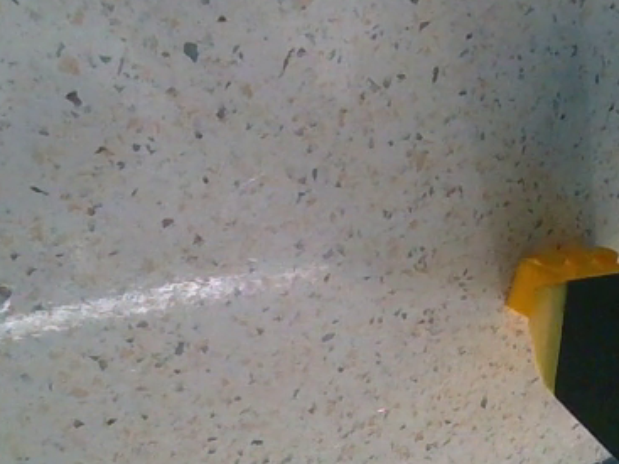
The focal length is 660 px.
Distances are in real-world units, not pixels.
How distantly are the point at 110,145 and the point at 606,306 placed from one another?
0.135 metres

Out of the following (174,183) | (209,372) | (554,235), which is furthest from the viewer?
(554,235)

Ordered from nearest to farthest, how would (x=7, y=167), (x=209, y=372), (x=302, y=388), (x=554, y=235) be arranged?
(x=7, y=167) → (x=209, y=372) → (x=302, y=388) → (x=554, y=235)

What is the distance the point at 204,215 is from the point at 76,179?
3.2 cm

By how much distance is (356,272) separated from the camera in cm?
19.5

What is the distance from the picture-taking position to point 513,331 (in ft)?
0.808

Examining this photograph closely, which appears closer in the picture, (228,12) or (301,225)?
(228,12)

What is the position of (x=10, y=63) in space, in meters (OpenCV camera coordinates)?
(-0.059, -0.033, 0.130)

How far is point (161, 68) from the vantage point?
0.146 m

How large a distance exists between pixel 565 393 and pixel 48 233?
0.151 meters

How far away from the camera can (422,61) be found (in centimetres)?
18.3

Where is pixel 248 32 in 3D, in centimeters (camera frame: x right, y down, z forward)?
(-1.4, -4.6, 15.4)

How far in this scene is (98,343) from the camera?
0.159m

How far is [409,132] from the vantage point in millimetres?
189

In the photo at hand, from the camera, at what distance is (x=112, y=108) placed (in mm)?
143

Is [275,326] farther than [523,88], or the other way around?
[523,88]

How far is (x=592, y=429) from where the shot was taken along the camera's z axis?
7.23 inches

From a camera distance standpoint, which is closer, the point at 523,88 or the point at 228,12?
the point at 228,12

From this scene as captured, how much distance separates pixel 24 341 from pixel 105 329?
1.8 centimetres

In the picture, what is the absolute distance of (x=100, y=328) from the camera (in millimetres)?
158

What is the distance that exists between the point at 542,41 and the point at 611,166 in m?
0.067

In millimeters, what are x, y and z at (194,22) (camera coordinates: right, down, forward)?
(-25, -46, 147)

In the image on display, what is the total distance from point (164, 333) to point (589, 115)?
16.2 centimetres
